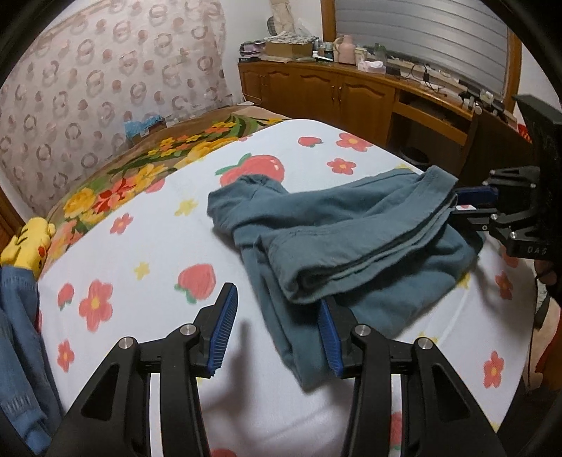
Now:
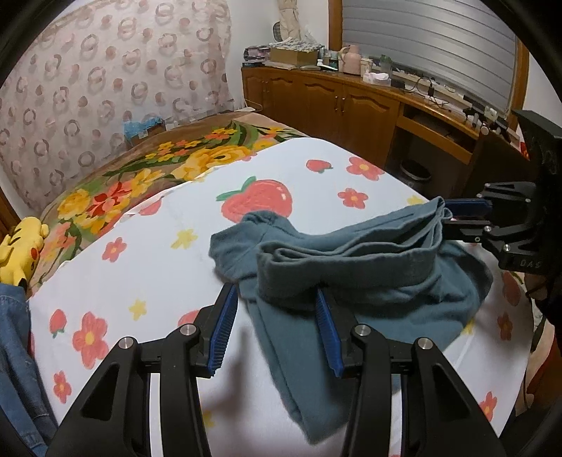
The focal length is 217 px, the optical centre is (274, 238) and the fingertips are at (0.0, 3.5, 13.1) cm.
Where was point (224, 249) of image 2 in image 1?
[219, 204]
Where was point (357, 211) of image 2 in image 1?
[345, 176]
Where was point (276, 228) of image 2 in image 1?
[267, 188]
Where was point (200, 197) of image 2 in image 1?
[200, 173]
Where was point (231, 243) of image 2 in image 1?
[225, 199]
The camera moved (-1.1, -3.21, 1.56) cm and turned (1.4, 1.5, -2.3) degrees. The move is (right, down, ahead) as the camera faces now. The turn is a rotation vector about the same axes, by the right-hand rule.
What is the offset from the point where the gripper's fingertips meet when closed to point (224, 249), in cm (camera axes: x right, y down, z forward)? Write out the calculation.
Match in image 1: (219, 204)
Lens distortion: small
With the camera's turn undone = (219, 204) rotated by (-1.4, -1.5, 2.3) degrees = (214, 207)
Disparity in y = 207 - 249 = -42 px
Pixels from centre = 207 - 238 = -31 px
Depth = (focal length * move down - pixels from centre * move ahead) / disparity = (217 * (-3.21) - (-31) * 1.56) / (-42) = (-696.57 - (-48.36)) / (-42) = -648.21 / (-42) = 15.4 cm
Right of the camera = (x - centre x) * depth / focal length = (224 - 274) * 15.4 / 217 = -3.5 cm
Down from the camera = (y - centre y) * depth / focal length = (249 - 238) * 15.4 / 217 = 0.8 cm
Offset = (right, down, depth) - fingertips = (-3.5, 0.8, 15.4) - (0.0, 3.5, 13.1) = (-3.5, -2.7, 2.3) cm
Between the fingers? no
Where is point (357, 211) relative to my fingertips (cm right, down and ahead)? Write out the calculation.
Match in image 1: (345, 176)
Lens distortion: too large to triangulate
Depth by eye ~ 21.8 cm
Right of the camera ~ 8.8 cm
Down from the camera ~ -2.9 cm
Offset = (right, down, depth) - fingertips = (8.8, -2.9, 21.8) - (0.0, 3.5, 13.1) = (8.8, -6.4, 8.7) cm
Between the fingers? no
